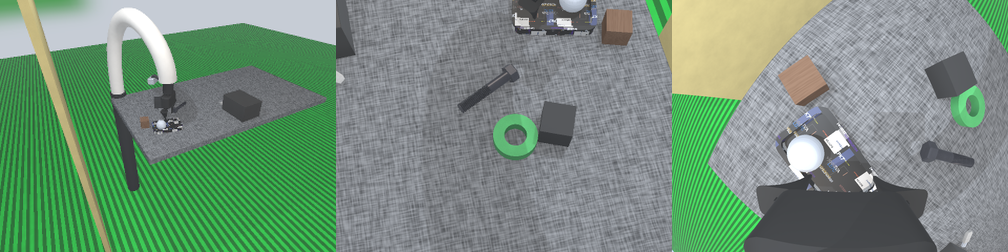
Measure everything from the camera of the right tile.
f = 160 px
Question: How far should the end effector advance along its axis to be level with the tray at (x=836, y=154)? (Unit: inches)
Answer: about 1.6 in

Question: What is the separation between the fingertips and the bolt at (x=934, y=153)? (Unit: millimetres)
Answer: about 118 mm

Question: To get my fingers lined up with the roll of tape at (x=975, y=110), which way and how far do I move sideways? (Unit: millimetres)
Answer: right by 205 mm

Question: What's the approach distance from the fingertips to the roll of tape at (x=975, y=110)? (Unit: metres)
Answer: about 0.035 m

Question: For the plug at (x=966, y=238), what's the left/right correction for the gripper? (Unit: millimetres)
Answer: right by 266 mm

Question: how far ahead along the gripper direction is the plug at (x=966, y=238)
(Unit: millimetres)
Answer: about 34 mm

